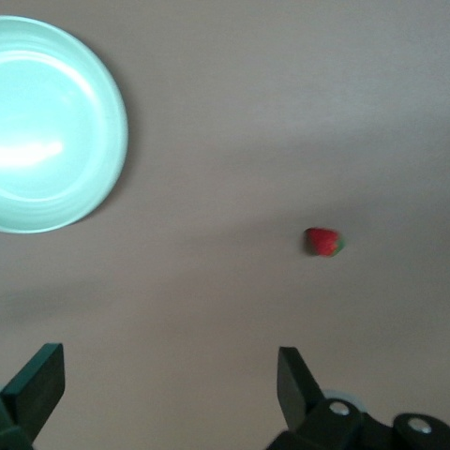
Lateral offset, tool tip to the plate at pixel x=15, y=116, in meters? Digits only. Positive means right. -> -0.167
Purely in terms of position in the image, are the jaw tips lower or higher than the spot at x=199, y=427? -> higher
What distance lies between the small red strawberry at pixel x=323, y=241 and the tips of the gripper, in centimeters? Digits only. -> 27.9
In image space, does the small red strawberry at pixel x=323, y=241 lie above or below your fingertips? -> above
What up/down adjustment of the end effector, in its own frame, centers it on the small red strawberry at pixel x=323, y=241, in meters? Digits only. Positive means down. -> -0.029
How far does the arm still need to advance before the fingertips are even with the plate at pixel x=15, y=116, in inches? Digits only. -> 8.2
